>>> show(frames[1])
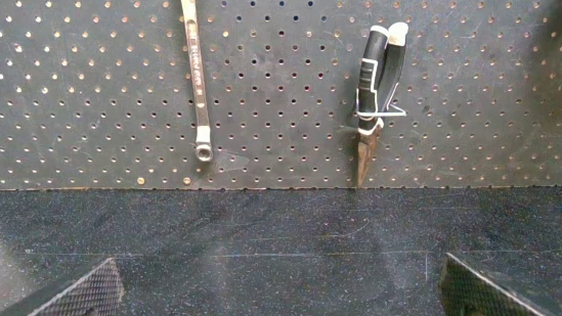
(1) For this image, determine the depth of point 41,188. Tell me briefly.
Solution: Approximately 14.6 inches.
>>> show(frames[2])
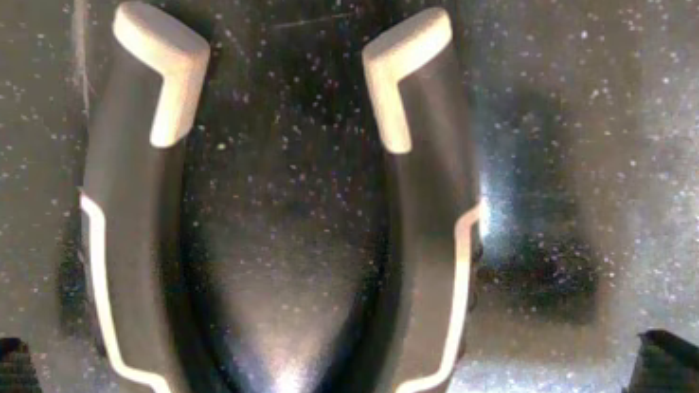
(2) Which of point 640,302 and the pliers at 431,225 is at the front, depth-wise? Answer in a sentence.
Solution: The pliers at 431,225 are closest.
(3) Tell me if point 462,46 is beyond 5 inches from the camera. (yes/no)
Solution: No.
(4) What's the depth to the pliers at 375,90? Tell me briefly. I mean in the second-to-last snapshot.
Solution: About 11.9 inches.
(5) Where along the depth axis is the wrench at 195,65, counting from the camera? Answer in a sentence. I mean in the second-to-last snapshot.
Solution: It's 12.0 inches away.
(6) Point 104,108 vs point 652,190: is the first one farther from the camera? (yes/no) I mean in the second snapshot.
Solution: No.
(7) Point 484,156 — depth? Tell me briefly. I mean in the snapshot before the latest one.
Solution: About 14.7 inches from the camera.
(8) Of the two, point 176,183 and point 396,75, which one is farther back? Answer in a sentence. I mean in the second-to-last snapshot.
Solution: It's point 176,183.
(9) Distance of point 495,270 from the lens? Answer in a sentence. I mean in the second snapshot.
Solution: The camera is 4.2 inches from point 495,270.
